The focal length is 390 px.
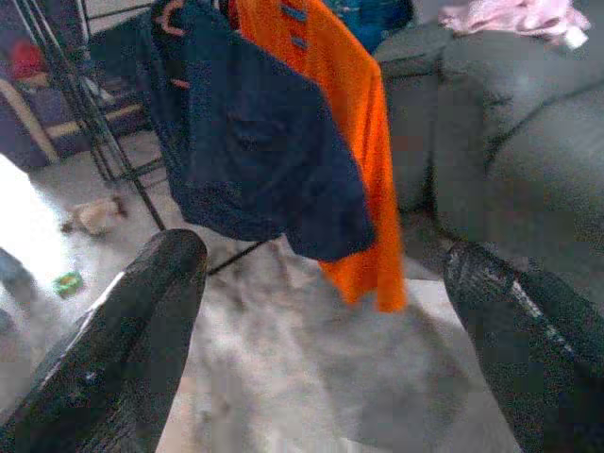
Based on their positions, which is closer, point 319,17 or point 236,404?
point 319,17

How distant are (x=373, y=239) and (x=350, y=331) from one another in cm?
38.9

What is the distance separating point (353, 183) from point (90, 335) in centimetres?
49.9

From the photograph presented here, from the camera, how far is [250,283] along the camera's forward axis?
1082 millimetres

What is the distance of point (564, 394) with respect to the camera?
62 mm

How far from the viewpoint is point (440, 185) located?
1004mm

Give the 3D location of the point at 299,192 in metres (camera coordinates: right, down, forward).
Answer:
(-0.006, -0.048, 0.541)

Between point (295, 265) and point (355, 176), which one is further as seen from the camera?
point (295, 265)

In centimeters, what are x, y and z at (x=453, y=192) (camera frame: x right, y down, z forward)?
(38.1, -9.0, 96.8)

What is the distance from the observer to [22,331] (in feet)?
3.428

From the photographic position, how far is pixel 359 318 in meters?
0.960

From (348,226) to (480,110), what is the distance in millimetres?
442

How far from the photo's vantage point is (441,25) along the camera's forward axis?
0.943 meters

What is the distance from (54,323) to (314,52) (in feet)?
3.338

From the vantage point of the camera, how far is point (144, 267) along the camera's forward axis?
77 mm

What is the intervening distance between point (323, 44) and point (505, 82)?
0.422m

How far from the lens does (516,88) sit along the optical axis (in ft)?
2.411

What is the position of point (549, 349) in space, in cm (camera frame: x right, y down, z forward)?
(4.2, 2.1, 6.4)

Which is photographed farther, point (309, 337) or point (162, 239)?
point (309, 337)

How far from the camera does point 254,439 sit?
77.9 centimetres

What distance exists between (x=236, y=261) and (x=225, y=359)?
1.041 feet

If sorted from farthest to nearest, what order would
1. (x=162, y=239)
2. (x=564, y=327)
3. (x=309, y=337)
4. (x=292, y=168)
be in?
(x=309, y=337) → (x=292, y=168) → (x=162, y=239) → (x=564, y=327)

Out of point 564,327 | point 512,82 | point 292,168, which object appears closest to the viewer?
point 564,327
